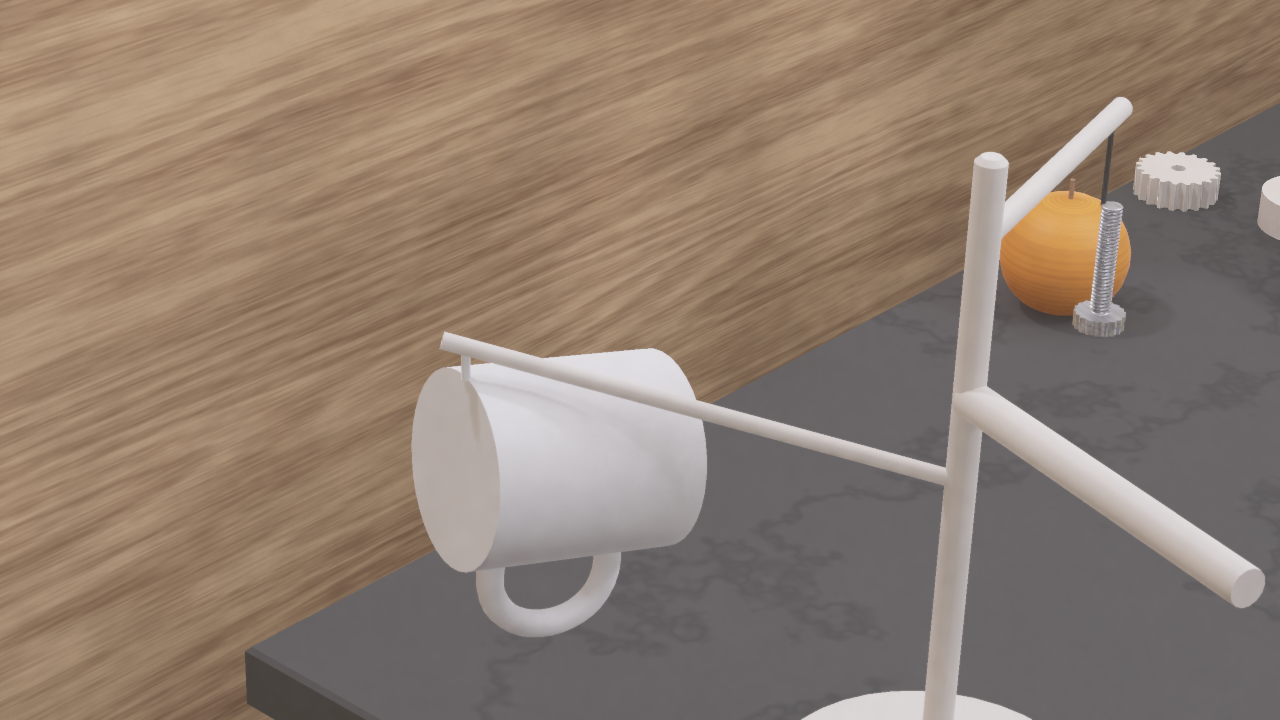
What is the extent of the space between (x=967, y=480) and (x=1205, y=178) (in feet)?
2.013

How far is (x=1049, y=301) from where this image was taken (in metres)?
1.378

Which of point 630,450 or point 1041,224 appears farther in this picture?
point 1041,224

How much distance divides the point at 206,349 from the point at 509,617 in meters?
0.358

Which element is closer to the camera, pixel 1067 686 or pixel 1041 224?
pixel 1067 686

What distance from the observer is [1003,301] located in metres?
1.414

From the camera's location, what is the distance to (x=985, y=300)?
3.039 ft

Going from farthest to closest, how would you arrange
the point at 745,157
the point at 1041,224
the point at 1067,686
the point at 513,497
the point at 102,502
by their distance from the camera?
1. the point at 745,157
2. the point at 1041,224
3. the point at 102,502
4. the point at 1067,686
5. the point at 513,497

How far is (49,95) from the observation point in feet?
3.875

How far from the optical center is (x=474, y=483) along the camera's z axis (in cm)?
94.9

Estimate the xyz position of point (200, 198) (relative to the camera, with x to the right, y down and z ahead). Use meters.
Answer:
(-0.199, -0.073, 1.268)

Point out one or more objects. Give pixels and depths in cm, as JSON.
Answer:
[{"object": "mug", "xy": [554, 476], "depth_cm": 94.2}, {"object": "gear", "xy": [1177, 181], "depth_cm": 151.7}]

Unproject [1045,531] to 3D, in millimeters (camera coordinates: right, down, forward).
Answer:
(176, 74, 1212)

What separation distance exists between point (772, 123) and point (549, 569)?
49.1 centimetres

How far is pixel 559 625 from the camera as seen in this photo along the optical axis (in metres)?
1.008

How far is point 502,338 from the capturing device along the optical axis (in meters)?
1.470

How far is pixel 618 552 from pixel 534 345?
1.620 feet

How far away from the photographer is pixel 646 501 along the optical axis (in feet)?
3.158
